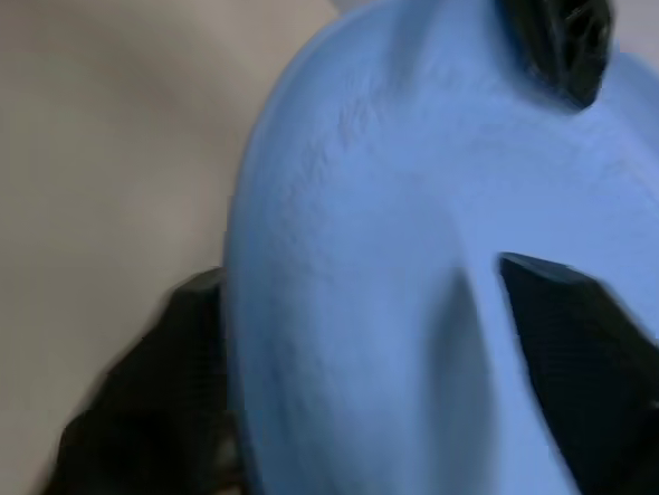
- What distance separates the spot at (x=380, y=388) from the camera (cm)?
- 9.4 centimetres
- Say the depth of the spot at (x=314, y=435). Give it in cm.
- 7.9 centimetres
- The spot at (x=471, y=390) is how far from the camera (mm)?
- 103 millimetres
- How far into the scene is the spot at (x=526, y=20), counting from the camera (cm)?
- 13.5 centimetres
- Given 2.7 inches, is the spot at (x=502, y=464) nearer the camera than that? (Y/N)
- N
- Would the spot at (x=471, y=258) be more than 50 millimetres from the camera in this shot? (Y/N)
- Y
